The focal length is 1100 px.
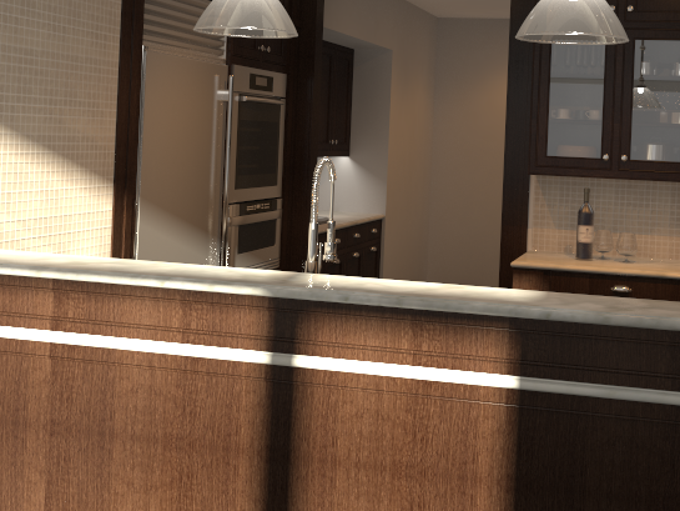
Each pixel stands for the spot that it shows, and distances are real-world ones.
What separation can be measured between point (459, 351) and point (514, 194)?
3.33 m

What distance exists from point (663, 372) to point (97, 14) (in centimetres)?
259

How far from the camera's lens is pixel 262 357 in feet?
10.1

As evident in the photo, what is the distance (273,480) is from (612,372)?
975 millimetres

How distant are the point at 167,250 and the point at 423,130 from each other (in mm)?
4811

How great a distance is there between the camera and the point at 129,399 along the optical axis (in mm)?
3239

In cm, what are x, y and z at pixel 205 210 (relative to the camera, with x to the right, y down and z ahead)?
(-65, -22, 536)

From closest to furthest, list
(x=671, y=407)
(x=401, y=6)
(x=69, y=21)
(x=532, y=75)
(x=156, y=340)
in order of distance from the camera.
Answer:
1. (x=671, y=407)
2. (x=156, y=340)
3. (x=69, y=21)
4. (x=532, y=75)
5. (x=401, y=6)

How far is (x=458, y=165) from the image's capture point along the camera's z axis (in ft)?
32.1

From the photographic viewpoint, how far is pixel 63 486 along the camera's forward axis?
131 inches

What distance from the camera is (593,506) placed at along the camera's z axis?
2870 millimetres

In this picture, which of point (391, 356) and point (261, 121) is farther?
point (261, 121)

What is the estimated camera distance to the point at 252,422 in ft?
10.3

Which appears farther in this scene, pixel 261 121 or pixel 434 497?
pixel 261 121

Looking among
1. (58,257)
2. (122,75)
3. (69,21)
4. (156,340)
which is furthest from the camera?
(122,75)

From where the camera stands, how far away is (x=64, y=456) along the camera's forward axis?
3317 millimetres

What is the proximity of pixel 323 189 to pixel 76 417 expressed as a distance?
5393 millimetres

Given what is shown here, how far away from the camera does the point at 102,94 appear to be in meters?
4.34

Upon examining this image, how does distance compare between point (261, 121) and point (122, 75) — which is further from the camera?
point (261, 121)

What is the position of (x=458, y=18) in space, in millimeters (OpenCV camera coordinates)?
(1059, -2116, 9668)

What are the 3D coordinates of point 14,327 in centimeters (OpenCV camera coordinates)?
(-95, 21, 332)

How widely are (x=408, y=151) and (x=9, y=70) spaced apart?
5530 millimetres

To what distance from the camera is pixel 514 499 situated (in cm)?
293
